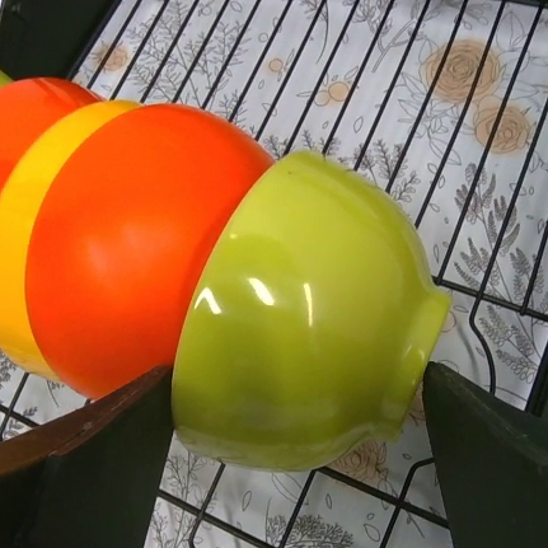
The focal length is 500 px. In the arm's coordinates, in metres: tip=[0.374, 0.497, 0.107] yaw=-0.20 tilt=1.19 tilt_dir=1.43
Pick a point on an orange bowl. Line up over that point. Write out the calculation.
Orange bowl: pixel (139, 206)
Going straight down, the gripper lands at: (299, 374)
Offset right in the picture ≈ -0.037 m
Offset up in the picture ≈ 0.040 m
Picture right, in the arm's axes = (cos(yaw), sin(yaw)) = (cos(-0.20), sin(-0.20)) = (0.980, -0.199)
Picture up, in the arm's axes = (-sin(yaw), cos(yaw)) = (0.199, 0.980)
Move = offset right × picture right + offset up × picture up = -0.037 × (0.980, -0.199) + 0.040 × (0.199, 0.980) = (-0.028, 0.047) m
New position = tip + move = (0.374, 0.497) + (-0.028, 0.047) = (0.346, 0.544) m
Distance to move = √((-0.028)² + 0.047²) = 0.055 m
Lined up before the move (within 0.02 m)? 0.055 ≥ 0.02, so no
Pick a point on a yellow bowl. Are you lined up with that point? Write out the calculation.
Yellow bowl: pixel (319, 310)
Going straight down, the gripper lands at: (299, 374)
Offset right in the picture ≈ 0.010 m
Offset up in the picture ≈ 0.009 m
Picture right, in the arm's axes = (cos(yaw), sin(yaw)) = (cos(-0.20), sin(-0.20)) = (0.980, -0.199)
Picture up, in the arm's axes = (-sin(yaw), cos(yaw)) = (0.199, 0.980)
Move = offset right × picture right + offset up × picture up = 0.010 × (0.980, -0.199) + 0.009 × (0.199, 0.980) = (0.012, 0.007) m
New position = tip + move = (0.374, 0.497) + (0.012, 0.007) = (0.386, 0.504) m
Distance to move = √(0.012² + 0.007²) = 0.014 m
Lined up (within 0.02 m)? 0.014 < 0.02, so yes
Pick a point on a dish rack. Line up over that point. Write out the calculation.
Dish rack: pixel (45, 37)
Going straight down, the gripper lands at: (299, 374)
Offset right in the picture ≈ -0.136 m
Offset up in the picture ≈ 0.183 m
Picture right, in the arm's axes = (cos(yaw), sin(yaw)) = (cos(-0.20), sin(-0.20)) = (0.980, -0.199)
Picture up, in the arm's axes = (-sin(yaw), cos(yaw)) = (0.199, 0.980)
Move = offset right × picture right + offset up × picture up = -0.136 × (0.980, -0.199) + 0.183 × (0.199, 0.980) = (-0.097, 0.206) m
New position = tip + move = (0.374, 0.497) + (-0.097, 0.206) = (0.277, 0.703) m
Distance to move = √((-0.097)² + 0.206²) = 0.228 m
Lined up before the move (within 0.02 m)? 0.228 ≥ 0.02, so no
